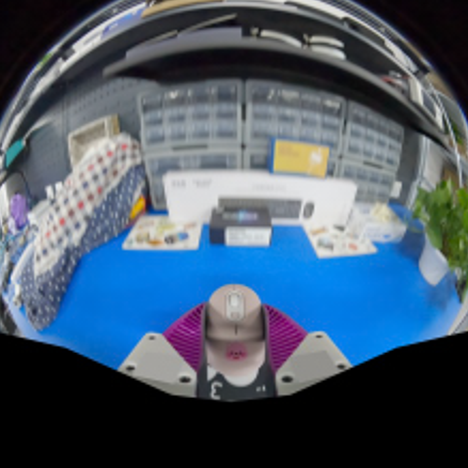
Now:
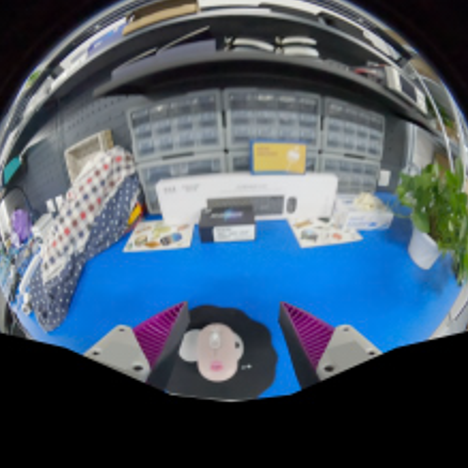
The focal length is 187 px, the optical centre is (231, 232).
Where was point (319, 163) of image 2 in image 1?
[338, 168]
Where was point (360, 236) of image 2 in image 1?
[374, 247]
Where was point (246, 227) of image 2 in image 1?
[262, 231]
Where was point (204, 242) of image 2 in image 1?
[213, 244]
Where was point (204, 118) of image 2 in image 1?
[222, 109]
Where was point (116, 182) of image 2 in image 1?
[119, 172]
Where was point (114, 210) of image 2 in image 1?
[115, 202]
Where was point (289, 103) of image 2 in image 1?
[313, 103]
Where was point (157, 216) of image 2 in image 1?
[162, 212]
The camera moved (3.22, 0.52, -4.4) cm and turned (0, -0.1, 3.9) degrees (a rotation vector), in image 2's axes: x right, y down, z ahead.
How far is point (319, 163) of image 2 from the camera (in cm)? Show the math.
In image 1: (338, 168)
Lens distortion: too large to triangulate
Depth by eye: about 51.8 cm
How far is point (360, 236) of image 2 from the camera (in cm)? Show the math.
In image 1: (374, 247)
Lens distortion: too large to triangulate
Depth by eye: about 46.9 cm
